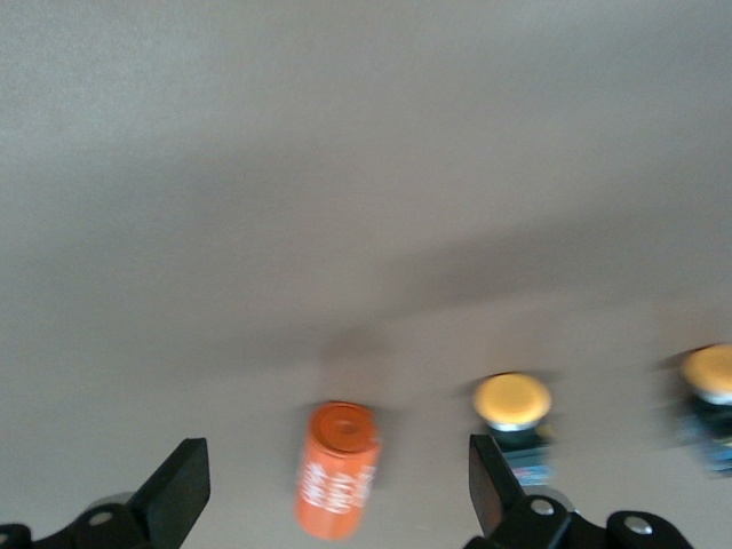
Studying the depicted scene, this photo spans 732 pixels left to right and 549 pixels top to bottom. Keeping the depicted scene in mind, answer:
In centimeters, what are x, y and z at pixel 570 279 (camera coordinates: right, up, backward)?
(11.4, 0.0, -25.1)

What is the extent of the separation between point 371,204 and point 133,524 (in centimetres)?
17.2

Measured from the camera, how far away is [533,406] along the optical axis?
0.26m

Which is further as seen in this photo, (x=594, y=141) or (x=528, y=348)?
(x=528, y=348)

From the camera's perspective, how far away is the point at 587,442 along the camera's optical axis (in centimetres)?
30.6

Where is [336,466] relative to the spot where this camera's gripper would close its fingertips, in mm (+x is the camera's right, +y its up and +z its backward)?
(-9, -48, -96)

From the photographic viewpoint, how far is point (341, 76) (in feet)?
0.68

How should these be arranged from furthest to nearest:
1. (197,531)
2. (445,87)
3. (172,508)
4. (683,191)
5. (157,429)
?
(197,531), (157,429), (683,191), (445,87), (172,508)

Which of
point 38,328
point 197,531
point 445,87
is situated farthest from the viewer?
point 197,531

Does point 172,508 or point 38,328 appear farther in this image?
point 38,328

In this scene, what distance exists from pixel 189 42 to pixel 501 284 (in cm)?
19.9

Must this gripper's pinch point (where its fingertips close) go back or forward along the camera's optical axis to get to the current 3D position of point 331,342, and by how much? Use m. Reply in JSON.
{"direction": "forward", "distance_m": 0.106}

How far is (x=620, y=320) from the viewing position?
0.26 meters

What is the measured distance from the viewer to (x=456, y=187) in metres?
0.23

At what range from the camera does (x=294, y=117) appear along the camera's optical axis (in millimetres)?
213

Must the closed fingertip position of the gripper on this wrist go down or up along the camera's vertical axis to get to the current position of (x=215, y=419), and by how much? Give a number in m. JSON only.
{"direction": "down", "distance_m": 0.031}

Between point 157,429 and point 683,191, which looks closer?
point 683,191

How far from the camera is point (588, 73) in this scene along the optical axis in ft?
0.67

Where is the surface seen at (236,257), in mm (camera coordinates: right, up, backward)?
(-74, 12, -245)

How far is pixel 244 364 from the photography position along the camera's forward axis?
0.28m

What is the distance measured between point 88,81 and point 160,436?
222 mm

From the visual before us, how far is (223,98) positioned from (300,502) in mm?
247

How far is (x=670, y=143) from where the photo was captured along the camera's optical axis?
0.22 meters

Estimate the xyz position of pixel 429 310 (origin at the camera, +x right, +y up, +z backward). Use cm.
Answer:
(3.5, -1.8, -26.0)

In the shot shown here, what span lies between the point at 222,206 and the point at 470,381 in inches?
7.19

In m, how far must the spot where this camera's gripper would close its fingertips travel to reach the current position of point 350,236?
0.11

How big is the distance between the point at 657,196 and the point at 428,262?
12.4 cm
